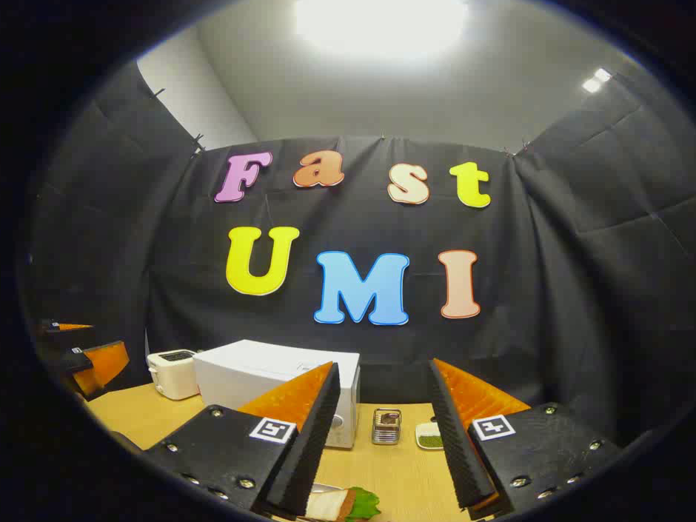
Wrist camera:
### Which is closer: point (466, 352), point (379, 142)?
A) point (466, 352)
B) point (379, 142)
A

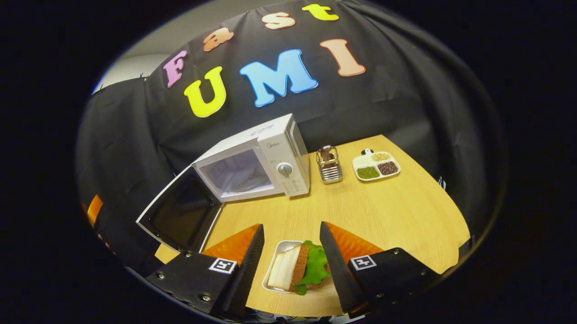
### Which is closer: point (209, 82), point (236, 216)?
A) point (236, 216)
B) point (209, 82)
A

